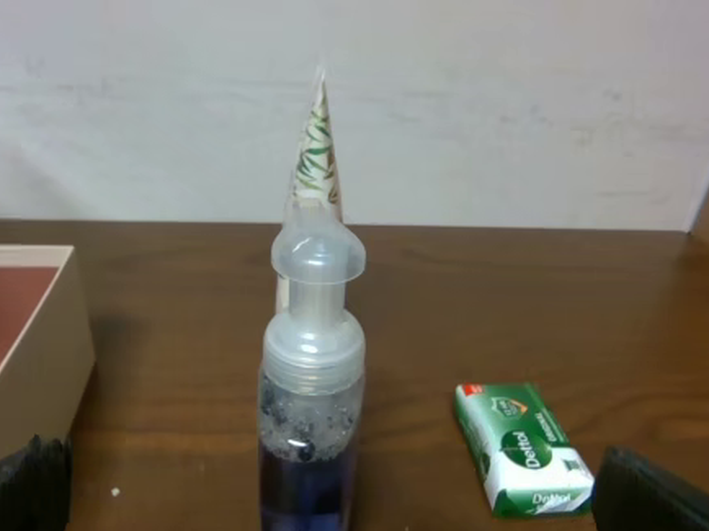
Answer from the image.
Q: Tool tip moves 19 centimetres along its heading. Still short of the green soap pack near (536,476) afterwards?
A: No.
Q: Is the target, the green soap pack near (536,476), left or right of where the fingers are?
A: Right.
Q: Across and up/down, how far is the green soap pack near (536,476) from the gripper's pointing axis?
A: 10.9 centimetres to the right, 13.5 centimetres down.
